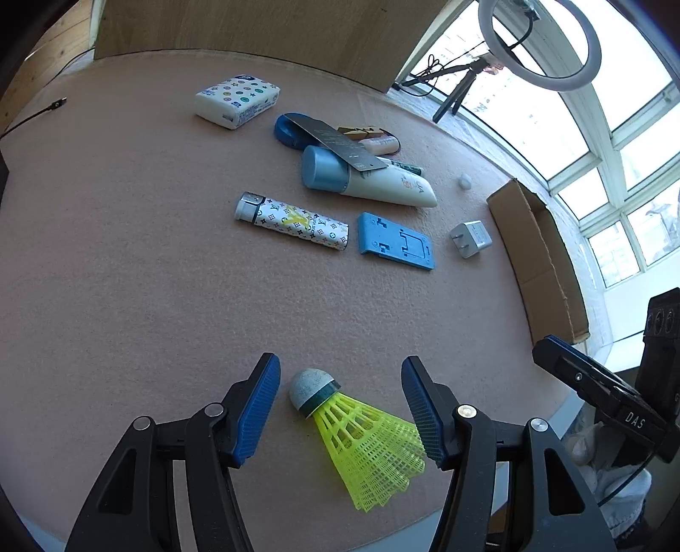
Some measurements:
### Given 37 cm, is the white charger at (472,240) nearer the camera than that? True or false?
True.

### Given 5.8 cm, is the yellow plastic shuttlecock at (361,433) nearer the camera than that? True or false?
False.

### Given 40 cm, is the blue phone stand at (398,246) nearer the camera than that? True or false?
True.

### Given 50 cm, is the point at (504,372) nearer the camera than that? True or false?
True.

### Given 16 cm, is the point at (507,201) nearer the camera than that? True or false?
False.

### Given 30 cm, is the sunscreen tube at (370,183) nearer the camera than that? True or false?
True.

